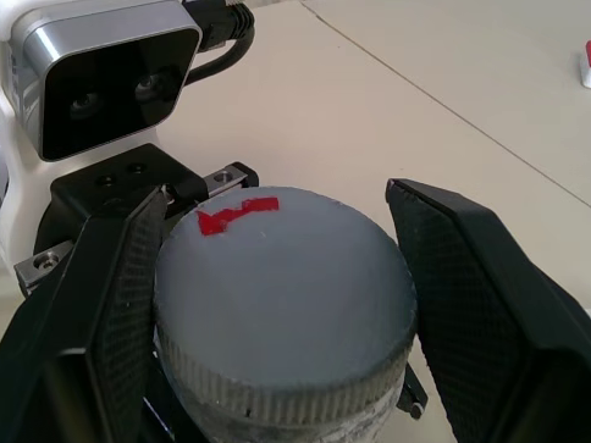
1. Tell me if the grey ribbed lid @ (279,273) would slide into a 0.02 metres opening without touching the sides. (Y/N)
N
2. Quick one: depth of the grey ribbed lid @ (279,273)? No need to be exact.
Approximately 0.08 metres
